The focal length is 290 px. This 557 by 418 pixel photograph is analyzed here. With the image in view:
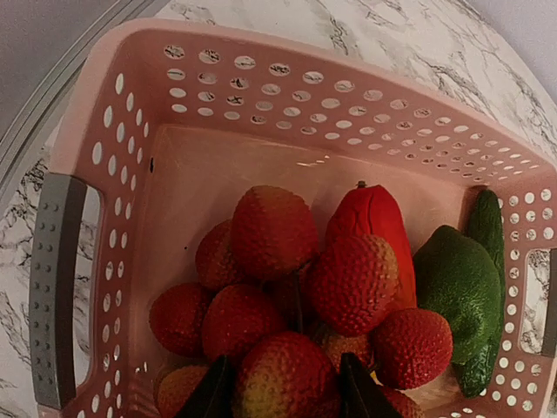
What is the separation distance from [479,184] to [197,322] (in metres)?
0.23

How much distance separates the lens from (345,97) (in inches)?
5.11

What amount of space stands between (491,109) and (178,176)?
321 mm

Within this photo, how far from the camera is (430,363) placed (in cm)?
9.9

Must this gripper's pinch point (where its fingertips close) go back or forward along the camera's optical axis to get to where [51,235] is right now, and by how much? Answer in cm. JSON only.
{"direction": "back", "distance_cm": 2.1}

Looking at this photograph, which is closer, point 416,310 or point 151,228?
point 416,310

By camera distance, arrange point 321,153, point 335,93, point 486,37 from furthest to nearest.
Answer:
point 486,37 > point 321,153 > point 335,93

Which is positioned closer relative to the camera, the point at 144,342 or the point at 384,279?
the point at 384,279

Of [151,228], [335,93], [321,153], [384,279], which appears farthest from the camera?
[321,153]

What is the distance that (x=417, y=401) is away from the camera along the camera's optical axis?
0.18 m

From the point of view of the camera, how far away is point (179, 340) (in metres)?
0.12

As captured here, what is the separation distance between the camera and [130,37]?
0.285ft

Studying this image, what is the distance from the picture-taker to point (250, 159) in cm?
17.4

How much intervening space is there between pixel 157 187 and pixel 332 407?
0.14 metres

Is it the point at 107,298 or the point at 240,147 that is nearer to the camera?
the point at 107,298

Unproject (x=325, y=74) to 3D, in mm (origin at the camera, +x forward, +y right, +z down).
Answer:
(115, 18, -60)

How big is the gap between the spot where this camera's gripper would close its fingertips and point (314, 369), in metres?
0.02

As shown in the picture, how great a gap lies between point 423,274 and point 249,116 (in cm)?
13.5

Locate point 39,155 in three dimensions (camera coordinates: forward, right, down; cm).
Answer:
(14.5, -16.1, -3.9)

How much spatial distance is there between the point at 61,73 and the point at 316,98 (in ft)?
0.64

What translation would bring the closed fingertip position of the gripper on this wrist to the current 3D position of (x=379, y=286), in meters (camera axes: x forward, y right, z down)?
(0.009, 0.034, -0.027)

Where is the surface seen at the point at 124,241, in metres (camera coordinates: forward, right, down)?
(0.135, -0.081, 0.014)

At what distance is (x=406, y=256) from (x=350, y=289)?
0.05m

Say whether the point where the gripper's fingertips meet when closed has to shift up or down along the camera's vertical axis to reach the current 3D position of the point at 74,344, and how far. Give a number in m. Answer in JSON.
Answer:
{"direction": "down", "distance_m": 0.026}

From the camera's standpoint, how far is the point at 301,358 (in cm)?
8.0

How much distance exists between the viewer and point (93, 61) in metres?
0.08

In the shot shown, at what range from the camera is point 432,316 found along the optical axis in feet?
0.36
